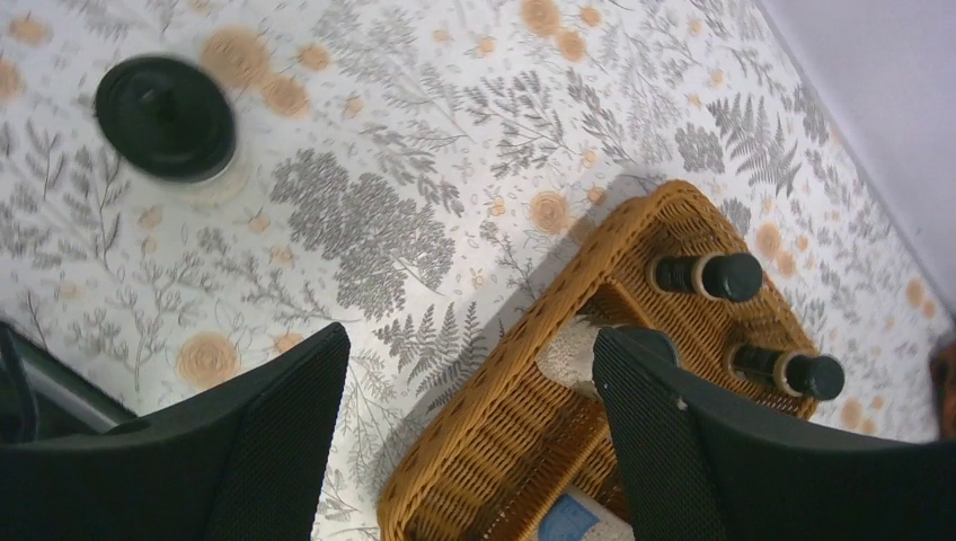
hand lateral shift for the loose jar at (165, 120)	Left 15.6 cm.
